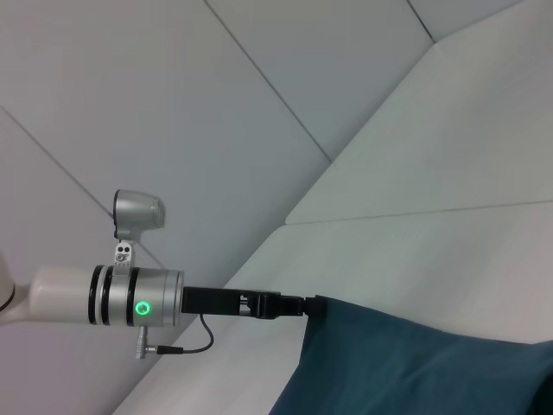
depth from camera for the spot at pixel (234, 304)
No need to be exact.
55cm
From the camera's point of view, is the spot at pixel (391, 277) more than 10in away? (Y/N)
Y
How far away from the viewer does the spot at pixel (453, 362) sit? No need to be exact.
41cm
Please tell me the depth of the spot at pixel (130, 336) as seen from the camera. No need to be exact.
92cm
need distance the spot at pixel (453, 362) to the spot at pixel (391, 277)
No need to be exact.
20cm
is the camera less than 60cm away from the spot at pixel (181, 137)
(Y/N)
N
